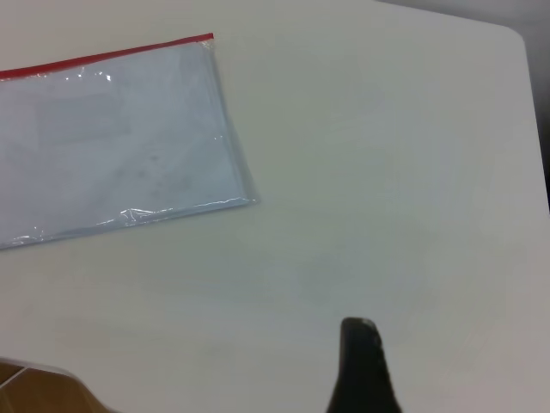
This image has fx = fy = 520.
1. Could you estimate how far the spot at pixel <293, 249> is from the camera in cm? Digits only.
52.4
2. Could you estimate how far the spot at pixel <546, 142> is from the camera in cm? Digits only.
89.4
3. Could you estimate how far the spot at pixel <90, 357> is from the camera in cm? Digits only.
45.3
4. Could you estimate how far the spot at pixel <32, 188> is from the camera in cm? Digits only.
53.3
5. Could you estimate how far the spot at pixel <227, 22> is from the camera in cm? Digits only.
68.4
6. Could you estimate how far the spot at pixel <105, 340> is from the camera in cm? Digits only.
46.2
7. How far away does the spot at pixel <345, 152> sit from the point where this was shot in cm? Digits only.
59.3
